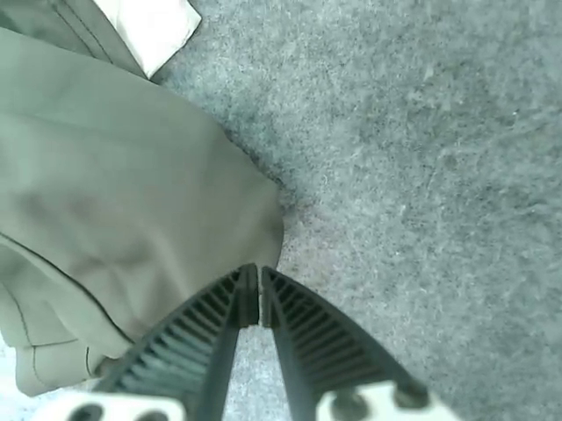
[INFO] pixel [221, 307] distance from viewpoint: 0.11 m
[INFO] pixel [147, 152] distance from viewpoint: 0.15 m
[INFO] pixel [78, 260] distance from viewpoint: 0.15 m
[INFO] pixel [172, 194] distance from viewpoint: 0.15 m
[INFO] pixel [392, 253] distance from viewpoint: 0.20 m
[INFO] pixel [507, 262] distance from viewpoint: 0.20 m
